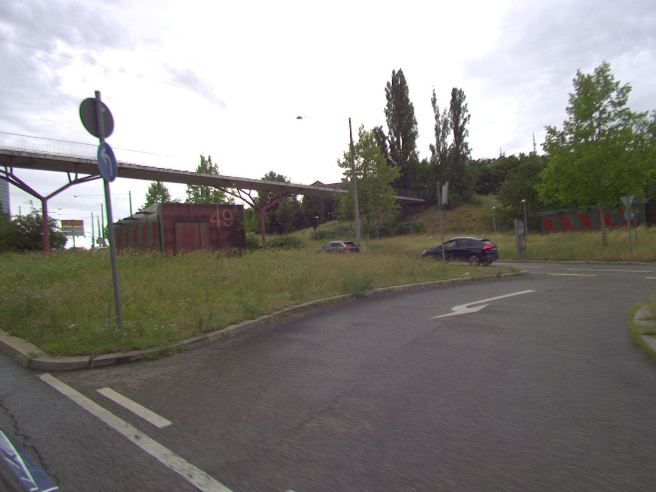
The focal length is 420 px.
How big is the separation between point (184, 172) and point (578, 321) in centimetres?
3771

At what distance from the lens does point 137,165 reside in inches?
1588

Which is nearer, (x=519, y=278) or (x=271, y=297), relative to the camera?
(x=271, y=297)

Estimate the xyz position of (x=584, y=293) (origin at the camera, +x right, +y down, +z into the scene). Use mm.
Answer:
(6354, 1149, 10153)

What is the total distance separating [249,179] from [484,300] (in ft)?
123

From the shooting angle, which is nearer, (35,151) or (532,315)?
(532,315)

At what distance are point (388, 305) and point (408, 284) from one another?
3472 mm

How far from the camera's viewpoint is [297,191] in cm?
4971

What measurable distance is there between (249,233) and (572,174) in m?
20.2

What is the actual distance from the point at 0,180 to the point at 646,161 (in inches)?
1703

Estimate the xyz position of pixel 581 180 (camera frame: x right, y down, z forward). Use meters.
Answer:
(15.60, -3.94, 25.16)

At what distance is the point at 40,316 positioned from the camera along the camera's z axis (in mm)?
8120

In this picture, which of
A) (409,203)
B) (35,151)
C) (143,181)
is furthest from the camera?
(409,203)

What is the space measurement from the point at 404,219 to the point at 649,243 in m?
40.6

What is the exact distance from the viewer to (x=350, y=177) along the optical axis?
39824 mm

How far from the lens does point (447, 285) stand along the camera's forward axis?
1330 centimetres

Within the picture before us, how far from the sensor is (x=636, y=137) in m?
24.4

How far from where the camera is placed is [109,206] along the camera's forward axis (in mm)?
6614

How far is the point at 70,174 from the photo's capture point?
36215mm

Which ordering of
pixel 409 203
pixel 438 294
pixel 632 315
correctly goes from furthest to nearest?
pixel 409 203
pixel 438 294
pixel 632 315

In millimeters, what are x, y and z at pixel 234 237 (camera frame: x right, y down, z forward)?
(-4902, -437, 22652)

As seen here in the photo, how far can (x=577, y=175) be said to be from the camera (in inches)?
1044

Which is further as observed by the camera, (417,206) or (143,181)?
(417,206)
